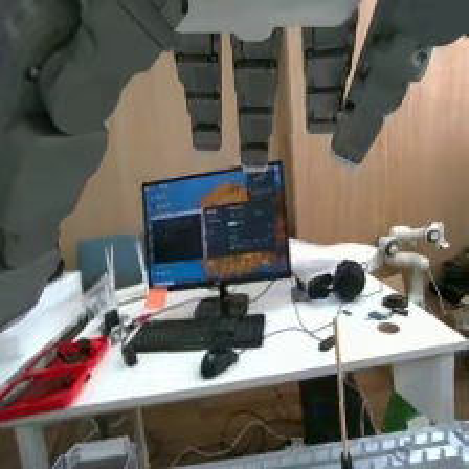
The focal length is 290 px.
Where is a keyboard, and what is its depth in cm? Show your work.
Pixel: (246, 331)
Endpoints: (132, 339), (262, 330)
Span in pixels = sqrt((262 - 132)^2 + (339 - 330)^2) = 130 px
True span: about 43.3 cm
Distance = focal length * true span / span in pixels = 290 * 43.3 / 130 = 96.6 cm
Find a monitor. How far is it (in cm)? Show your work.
Pixel: (220, 229)
Endpoints: (147, 242), (285, 232)
Span in pixels = sqrt((285 - 147)^2 + (242 - 232)^2) = 138 px
True span: about 53.0 cm
Distance = focal length * true span / span in pixels = 290 * 53.0 / 138 = 111.4 cm
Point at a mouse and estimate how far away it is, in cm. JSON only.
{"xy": [216, 363], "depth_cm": 74.7}
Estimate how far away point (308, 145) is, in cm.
248.9
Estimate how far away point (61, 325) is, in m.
1.18
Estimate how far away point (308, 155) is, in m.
2.50
